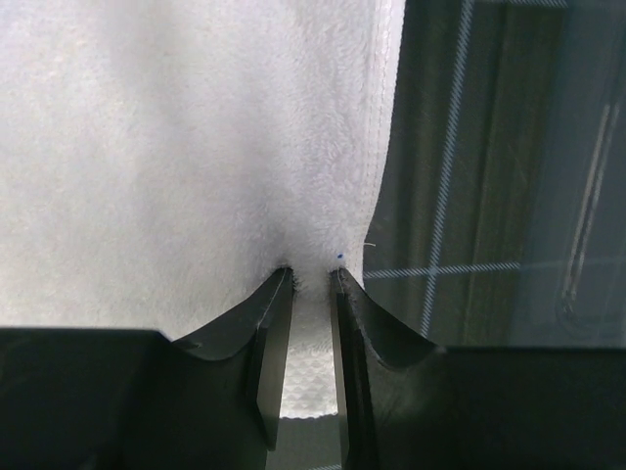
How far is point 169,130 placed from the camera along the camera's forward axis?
5.21 inches

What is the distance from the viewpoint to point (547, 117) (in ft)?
0.525

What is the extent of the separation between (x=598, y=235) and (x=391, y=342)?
0.529ft

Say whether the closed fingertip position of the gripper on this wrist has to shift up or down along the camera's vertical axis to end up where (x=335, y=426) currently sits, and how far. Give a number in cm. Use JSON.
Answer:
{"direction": "down", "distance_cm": 7.6}

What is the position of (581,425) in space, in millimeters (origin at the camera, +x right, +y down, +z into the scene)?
(21, 15, 30)

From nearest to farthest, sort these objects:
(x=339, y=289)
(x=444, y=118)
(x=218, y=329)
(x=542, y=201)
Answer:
(x=218, y=329) < (x=339, y=289) < (x=444, y=118) < (x=542, y=201)

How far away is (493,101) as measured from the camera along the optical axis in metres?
0.153

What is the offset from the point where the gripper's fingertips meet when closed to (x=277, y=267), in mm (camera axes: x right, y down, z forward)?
(-12, -5, 4)

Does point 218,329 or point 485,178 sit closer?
point 218,329

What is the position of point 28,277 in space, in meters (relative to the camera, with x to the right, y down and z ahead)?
(-0.105, 0.016, 0.140)

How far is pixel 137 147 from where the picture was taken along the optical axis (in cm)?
13.3

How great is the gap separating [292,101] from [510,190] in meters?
0.103

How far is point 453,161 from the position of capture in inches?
6.19

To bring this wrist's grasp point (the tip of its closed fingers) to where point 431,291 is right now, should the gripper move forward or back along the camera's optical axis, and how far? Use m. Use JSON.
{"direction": "forward", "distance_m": 0.025}

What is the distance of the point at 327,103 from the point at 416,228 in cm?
6.5

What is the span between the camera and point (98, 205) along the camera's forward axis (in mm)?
137

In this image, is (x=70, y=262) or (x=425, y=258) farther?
(x=425, y=258)

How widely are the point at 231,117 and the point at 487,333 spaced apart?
0.512 ft

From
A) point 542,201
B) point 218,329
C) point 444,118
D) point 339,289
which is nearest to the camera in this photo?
point 218,329

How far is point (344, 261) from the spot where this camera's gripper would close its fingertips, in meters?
0.018

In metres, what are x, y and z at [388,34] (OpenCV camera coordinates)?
(0.026, -0.069, 0.132)

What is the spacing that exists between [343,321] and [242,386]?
4.7 cm

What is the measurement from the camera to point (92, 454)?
28 millimetres

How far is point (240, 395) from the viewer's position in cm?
6.4

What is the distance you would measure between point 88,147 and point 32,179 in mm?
22

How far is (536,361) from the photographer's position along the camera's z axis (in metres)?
0.033

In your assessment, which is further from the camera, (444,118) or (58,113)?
(444,118)
